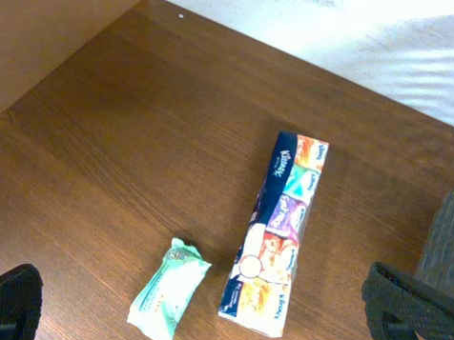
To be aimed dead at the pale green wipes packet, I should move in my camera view down.
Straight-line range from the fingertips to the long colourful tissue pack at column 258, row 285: twenty-eight centimetres.
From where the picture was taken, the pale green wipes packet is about thirty-seven centimetres away.
